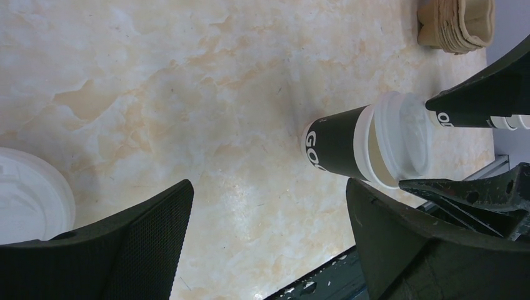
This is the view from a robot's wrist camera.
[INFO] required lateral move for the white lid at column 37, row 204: left
